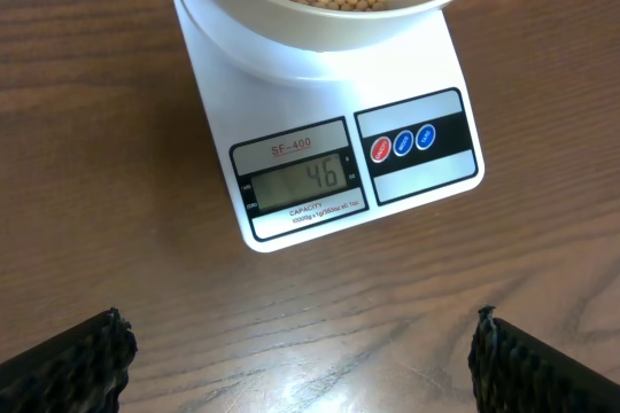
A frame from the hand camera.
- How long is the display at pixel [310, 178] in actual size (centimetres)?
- I'd put the display at pixel [310, 178] at 5.0 cm.
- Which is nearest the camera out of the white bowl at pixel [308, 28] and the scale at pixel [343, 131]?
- The white bowl is in front.
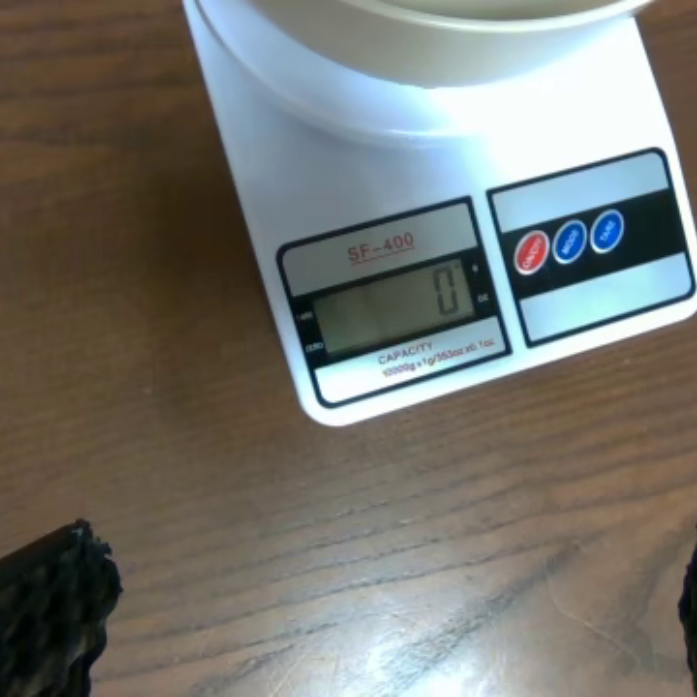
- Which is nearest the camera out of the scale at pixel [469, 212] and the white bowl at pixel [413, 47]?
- The white bowl is in front.
